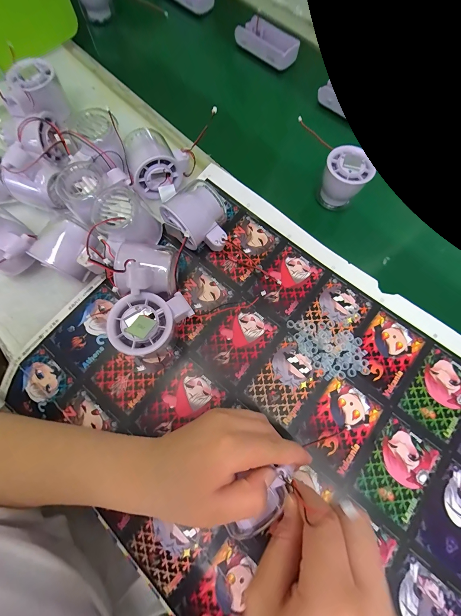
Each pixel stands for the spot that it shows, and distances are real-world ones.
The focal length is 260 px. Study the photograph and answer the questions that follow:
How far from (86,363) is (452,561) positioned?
0.394 m

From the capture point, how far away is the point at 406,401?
10.78 inches

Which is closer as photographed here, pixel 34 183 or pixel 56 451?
pixel 56 451

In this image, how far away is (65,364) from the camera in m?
0.279

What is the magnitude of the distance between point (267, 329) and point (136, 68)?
2.544 feet

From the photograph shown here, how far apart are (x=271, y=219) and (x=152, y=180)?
15.4cm

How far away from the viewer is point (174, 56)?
1.959 feet

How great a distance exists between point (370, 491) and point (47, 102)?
0.613m

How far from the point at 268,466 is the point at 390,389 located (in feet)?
0.544

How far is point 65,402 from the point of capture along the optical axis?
26.9cm

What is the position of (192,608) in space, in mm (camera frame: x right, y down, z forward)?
(-33, 260, 225)

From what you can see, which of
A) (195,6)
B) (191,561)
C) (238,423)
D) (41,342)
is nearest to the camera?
(238,423)

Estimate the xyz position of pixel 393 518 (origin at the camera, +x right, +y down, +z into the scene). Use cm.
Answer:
(15.1, 19.5, 24.0)

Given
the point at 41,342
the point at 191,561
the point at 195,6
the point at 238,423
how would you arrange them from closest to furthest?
the point at 238,423
the point at 191,561
the point at 41,342
the point at 195,6

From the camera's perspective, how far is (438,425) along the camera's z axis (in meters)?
0.267

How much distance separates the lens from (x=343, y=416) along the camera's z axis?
26.8 cm

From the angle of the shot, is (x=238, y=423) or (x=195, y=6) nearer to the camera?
(x=238, y=423)

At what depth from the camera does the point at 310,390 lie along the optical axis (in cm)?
27.6

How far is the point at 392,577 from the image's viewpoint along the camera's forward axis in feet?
0.747

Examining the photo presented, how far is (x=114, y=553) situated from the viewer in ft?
0.925

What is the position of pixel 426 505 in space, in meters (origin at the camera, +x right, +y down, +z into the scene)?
(0.185, 0.186, 0.245)

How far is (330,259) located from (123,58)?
71.1 centimetres

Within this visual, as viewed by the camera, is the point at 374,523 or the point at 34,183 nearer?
the point at 374,523
